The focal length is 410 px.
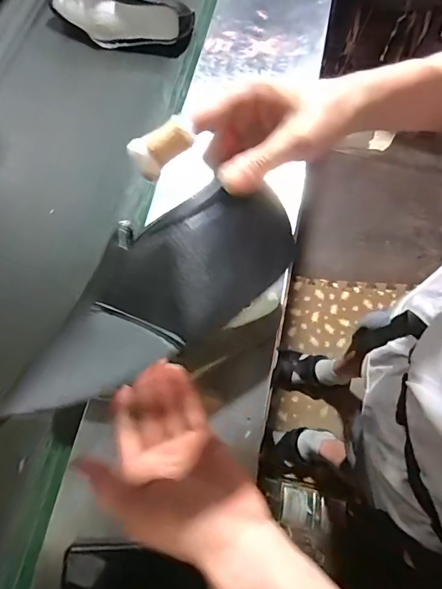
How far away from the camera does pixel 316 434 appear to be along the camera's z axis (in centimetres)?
134.4

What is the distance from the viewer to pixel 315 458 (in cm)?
126.6

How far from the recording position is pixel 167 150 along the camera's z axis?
10.45 inches

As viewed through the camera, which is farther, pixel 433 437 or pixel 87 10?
pixel 87 10

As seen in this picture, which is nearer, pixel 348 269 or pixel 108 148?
pixel 108 148

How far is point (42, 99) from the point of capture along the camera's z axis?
3.018 feet

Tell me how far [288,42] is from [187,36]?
0.201 m

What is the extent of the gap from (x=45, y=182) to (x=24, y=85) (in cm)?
23.6

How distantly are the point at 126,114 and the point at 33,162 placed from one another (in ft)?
0.871

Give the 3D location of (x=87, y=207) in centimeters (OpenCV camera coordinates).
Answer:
(-36.6, -24.3, 106.4)

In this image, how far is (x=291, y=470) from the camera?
1.400 m

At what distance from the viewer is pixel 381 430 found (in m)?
0.527

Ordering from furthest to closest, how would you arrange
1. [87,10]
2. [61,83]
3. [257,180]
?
[61,83] → [87,10] → [257,180]

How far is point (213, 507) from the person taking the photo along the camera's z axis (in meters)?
0.307

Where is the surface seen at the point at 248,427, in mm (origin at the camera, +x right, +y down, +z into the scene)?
(34, 164, 549)

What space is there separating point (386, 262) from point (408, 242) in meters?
0.123

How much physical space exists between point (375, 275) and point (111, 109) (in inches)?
42.65

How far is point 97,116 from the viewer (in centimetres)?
98.5

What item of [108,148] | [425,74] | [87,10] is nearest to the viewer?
[425,74]

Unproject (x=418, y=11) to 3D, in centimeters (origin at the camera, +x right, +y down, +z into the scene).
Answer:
(65.8, -94.8, 127.2)

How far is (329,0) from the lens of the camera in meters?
0.766

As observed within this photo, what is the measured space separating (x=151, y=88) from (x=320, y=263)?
88.6 cm

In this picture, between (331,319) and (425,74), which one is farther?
(331,319)
